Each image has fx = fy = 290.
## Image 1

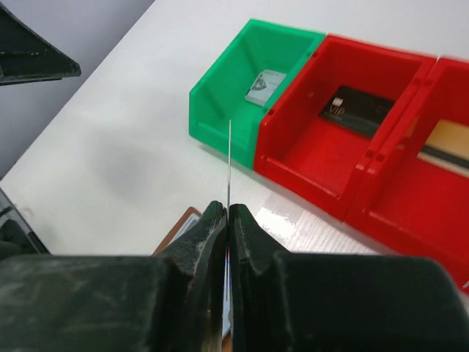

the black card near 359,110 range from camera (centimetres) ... 35.6
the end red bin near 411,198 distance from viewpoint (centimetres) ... 29.6
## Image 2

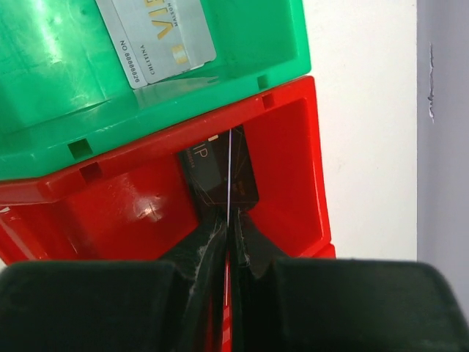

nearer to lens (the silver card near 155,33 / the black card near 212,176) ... silver card
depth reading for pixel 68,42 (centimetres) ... 15.7
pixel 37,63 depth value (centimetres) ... 15.2
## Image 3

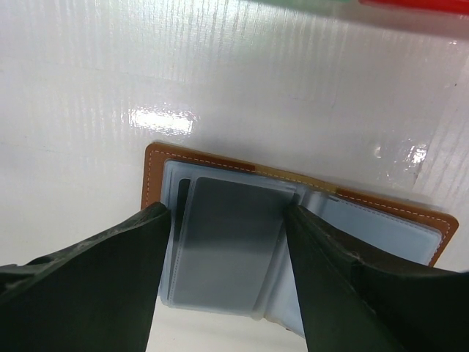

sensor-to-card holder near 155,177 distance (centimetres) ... 15.5
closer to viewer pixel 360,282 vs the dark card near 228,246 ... pixel 360,282
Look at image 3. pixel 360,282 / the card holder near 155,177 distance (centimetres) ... 11.6
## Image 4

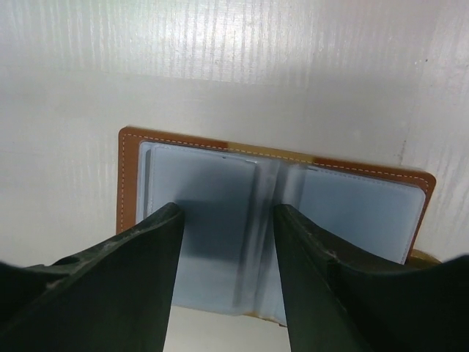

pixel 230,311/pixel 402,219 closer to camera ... pixel 402,219
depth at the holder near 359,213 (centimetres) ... 13.9
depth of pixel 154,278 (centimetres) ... 9.8
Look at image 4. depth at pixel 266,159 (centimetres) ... 14.0
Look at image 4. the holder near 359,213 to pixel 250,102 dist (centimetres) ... 7.5
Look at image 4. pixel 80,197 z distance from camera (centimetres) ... 16.7
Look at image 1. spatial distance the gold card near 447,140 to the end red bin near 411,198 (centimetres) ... 7.6
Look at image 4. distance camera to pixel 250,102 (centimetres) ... 13.8
